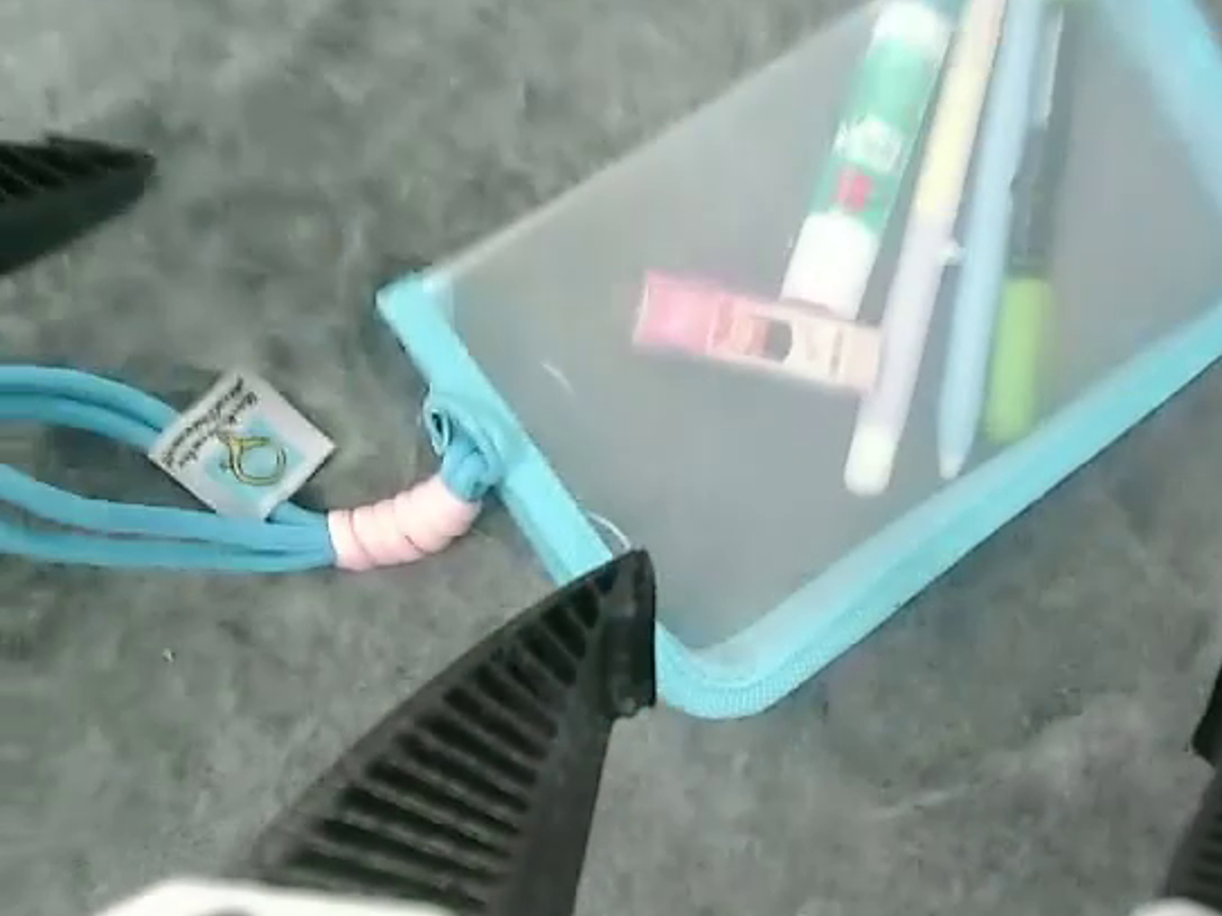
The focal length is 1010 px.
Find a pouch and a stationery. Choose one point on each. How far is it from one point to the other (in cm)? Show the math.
Pouch: pixel (678, 498), depth ≈ 24.8 cm
Stationery: pixel (867, 158), depth ≈ 26.5 cm
Difference in the image plane ≈ 10.0 cm
Depth difference = 26.5 − 24.8 = 1.7 cm
Total distance = √(difference in the image plane² + depth difference²) = √(10.0² + 1.7²) = 10.1 cm
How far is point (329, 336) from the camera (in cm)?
23.9
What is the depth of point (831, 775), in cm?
24.5
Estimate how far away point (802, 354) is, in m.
0.257
